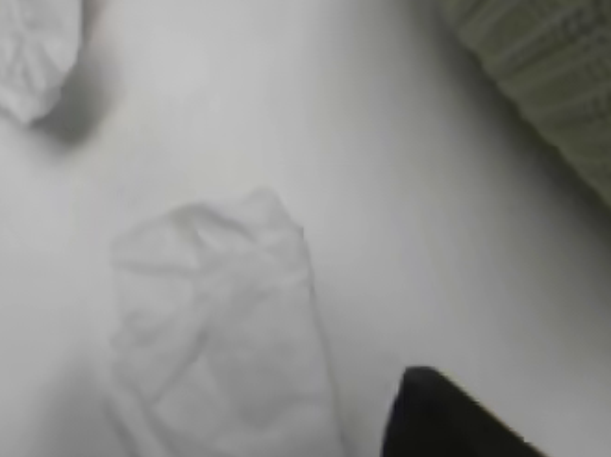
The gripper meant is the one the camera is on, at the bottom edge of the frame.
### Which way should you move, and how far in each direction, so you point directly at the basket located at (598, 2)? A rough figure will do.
Go 2 inches to the right and 2 inches up.

